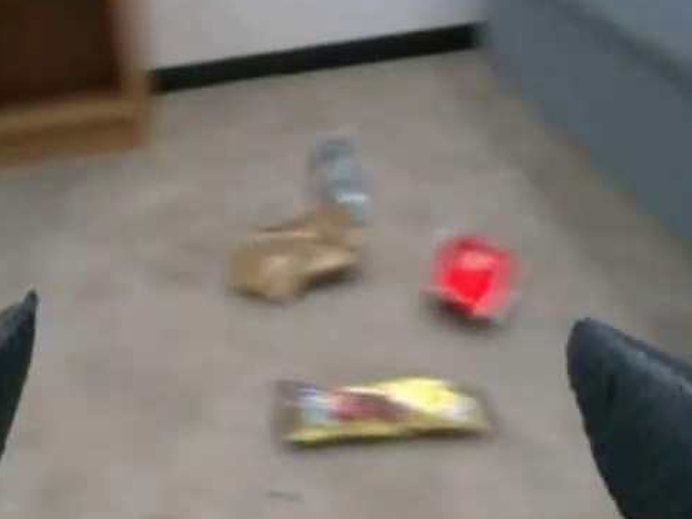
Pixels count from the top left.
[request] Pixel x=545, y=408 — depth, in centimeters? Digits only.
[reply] 78
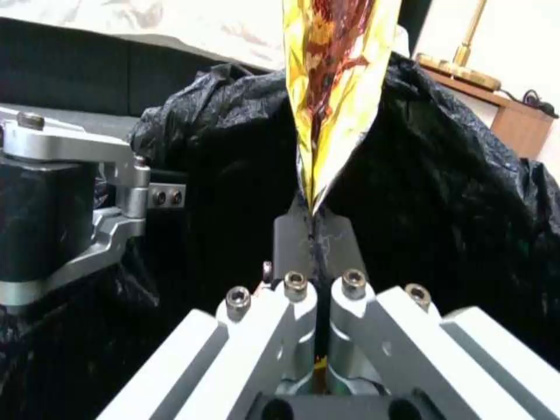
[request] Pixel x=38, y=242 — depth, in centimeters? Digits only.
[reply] 10
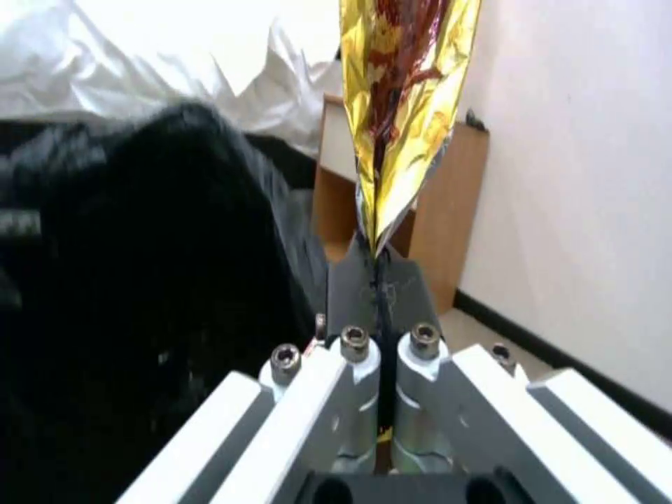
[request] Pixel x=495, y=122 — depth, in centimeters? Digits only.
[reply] 101
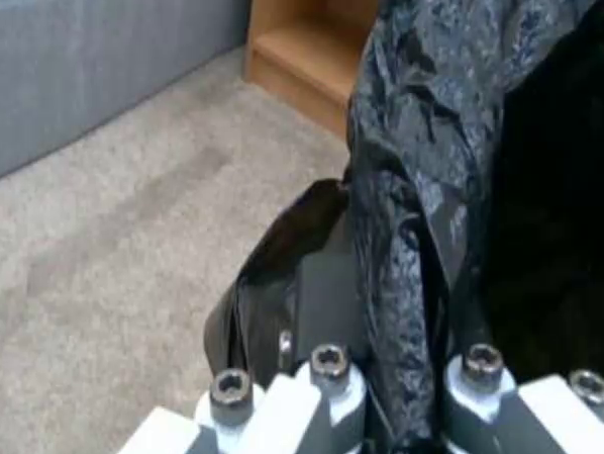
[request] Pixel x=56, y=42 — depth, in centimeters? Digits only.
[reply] 66
